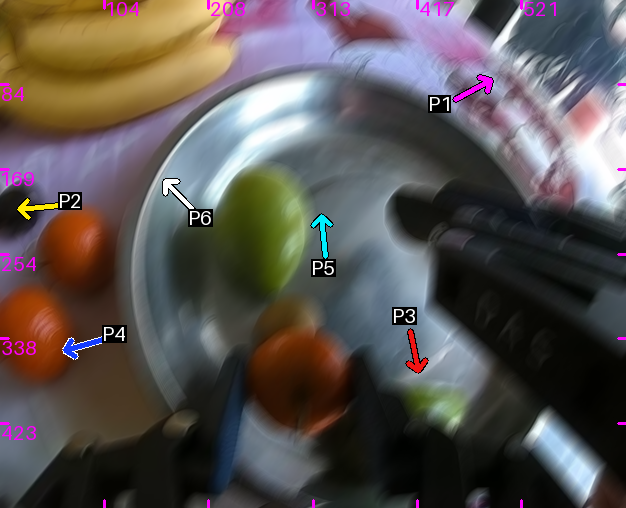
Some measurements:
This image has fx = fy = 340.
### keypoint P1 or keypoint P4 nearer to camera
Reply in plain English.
That would be keypoint P4.

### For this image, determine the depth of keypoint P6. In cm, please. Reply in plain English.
13.3 cm or so.

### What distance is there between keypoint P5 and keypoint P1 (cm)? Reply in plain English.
The distance is about 28.0 cm.

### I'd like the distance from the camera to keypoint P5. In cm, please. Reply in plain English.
I'd estimate 18.0 cm.

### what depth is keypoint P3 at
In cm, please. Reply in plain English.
Depth: 15.8 cm.

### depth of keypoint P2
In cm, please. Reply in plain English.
Roughly 12.3 cm.

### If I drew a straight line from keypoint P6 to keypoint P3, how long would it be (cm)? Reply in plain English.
I get 14.9 cm.

